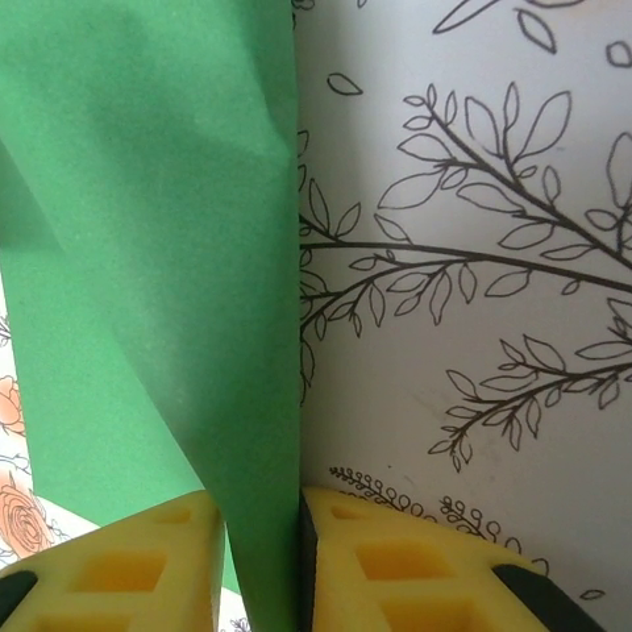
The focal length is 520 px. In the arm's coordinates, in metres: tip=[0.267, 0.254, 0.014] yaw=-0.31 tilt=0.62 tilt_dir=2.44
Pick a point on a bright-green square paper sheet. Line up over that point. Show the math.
Bright-green square paper sheet: at (134, 121)
Going straight down, the gripper lands at: (263, 511)
Gap right in the image ~ -0.013 m
Gap up in the image ~ 0.067 m
Image right, in the arm's axes = (cos(yaw), sin(yaw)) = (cos(-0.31), sin(-0.31)) = (0.952, -0.305)
Image up, in the arm's axes = (-sin(yaw), cos(yaw)) = (0.305, 0.952)
Move = gap right * image right + gap up * image up = -0.013 * (0.952, -0.305) + 0.067 * (0.305, 0.952) = (0.008, 0.068) m
Target = tip + move = (0.267, 0.254) + (0.008, 0.068) = (0.275, 0.322) m
Length of the move = sqrt(0.008**2 + 0.068**2) = 0.068 m
Already lined up (within 0.02 m)? 0.068 >= 0.02, so no
